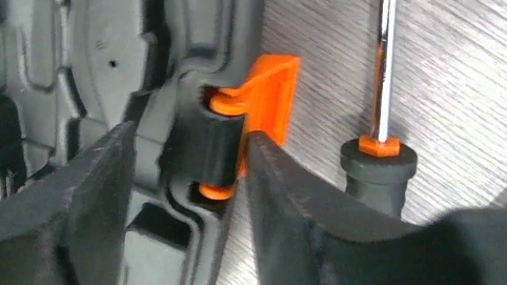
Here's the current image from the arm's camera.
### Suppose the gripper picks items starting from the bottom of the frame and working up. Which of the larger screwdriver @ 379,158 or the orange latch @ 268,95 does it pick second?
The orange latch.

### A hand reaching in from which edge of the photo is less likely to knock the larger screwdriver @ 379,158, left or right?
Left.

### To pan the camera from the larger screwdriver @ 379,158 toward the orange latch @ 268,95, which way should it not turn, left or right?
Right.

